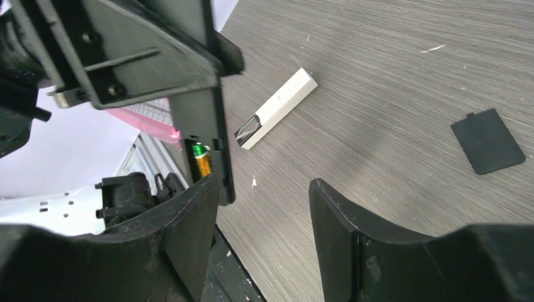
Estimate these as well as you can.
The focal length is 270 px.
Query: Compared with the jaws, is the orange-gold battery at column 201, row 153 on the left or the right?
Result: Left
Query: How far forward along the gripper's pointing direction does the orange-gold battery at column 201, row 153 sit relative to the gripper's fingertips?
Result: 2.8 centimetres
